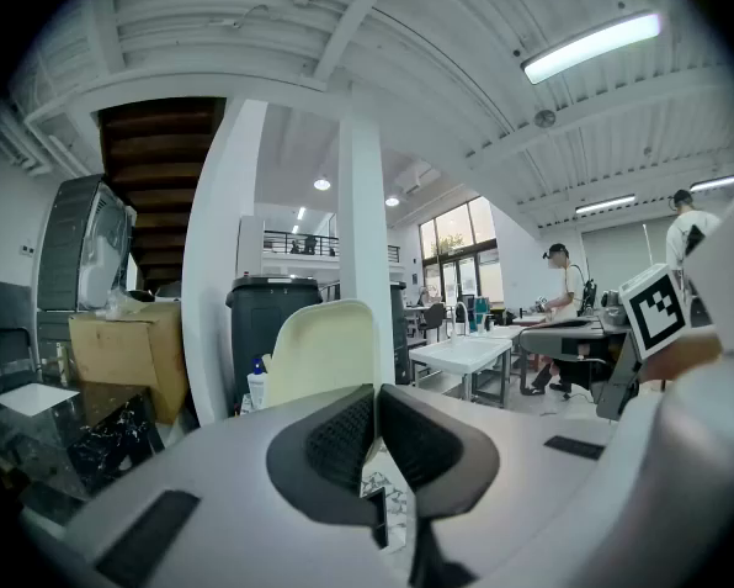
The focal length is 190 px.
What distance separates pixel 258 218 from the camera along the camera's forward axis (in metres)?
1.958

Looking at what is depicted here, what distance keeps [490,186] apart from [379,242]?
2.492 m

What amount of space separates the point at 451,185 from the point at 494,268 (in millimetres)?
2778

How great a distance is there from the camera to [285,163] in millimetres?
3751

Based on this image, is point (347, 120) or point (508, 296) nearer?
point (347, 120)

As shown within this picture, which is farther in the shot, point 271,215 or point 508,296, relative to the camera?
point 271,215

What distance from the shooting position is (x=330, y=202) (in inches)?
218.03

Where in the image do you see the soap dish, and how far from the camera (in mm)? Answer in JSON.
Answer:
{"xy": [323, 350], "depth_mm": 147}

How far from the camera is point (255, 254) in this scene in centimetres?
192.6

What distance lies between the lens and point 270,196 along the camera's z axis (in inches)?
184.48

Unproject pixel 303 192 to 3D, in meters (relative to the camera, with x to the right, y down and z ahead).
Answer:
(-1.883, -2.967, 4.941)

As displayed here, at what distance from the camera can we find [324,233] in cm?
647.3

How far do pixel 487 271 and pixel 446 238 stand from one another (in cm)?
179.3

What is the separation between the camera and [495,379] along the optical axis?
1.835 meters

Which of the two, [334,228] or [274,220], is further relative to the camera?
[334,228]

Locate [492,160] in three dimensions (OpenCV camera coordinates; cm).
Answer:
(143.7, -154.7, 161.8)

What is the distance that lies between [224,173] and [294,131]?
3.135 meters

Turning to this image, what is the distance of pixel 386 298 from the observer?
39.82 inches
